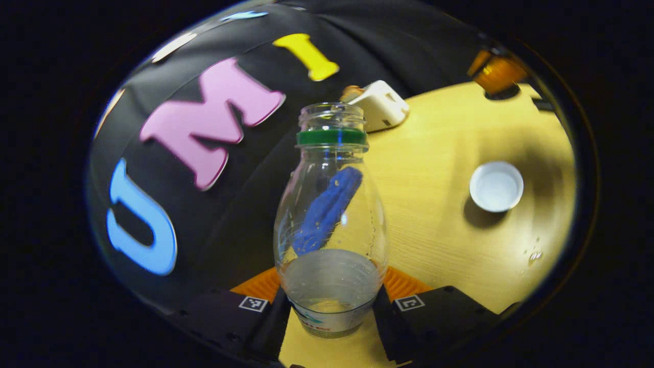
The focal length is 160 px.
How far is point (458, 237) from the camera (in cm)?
17.2
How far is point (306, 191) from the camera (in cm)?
7.6
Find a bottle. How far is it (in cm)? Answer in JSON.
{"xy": [330, 251], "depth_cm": 7.1}
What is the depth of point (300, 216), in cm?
7.4
